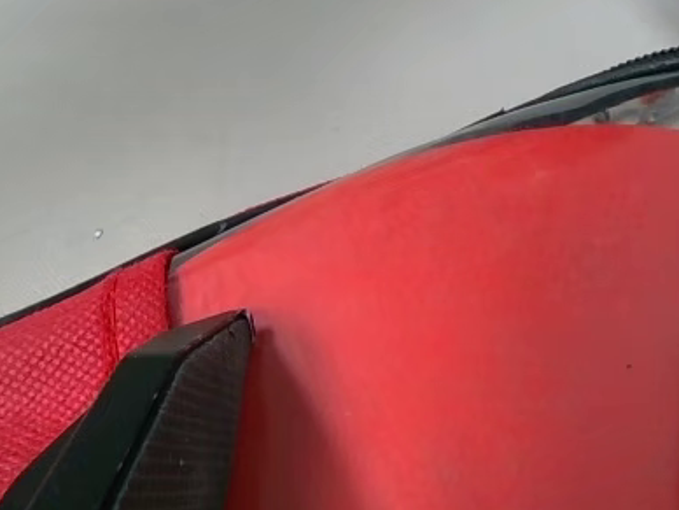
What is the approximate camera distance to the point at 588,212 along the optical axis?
0.355 ft

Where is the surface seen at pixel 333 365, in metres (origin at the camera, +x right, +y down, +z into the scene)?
(-0.001, 0.016, 0.102)

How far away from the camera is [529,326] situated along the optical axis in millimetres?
101

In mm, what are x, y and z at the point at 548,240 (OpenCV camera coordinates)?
(33, -2, 107)

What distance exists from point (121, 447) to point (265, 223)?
5.7cm

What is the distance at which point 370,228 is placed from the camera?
11.3 centimetres

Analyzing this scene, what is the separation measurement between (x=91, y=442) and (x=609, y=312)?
0.073 meters

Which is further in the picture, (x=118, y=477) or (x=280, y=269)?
(x=280, y=269)

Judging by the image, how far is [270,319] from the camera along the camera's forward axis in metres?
0.107

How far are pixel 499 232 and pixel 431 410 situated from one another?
0.031 metres

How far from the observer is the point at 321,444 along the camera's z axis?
0.317 feet

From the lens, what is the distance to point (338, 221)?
0.378 feet

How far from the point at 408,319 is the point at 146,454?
4.7 centimetres

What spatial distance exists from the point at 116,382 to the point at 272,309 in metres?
0.036

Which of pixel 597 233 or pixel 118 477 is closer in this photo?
pixel 118 477

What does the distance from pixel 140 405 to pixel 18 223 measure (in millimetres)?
117

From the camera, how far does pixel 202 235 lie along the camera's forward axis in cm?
12.6

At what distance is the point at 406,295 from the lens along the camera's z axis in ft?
0.347

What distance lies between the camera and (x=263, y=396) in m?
0.101

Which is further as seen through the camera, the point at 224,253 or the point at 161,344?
the point at 224,253

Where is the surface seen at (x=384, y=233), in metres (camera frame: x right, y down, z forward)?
(0.007, -0.003, 0.112)
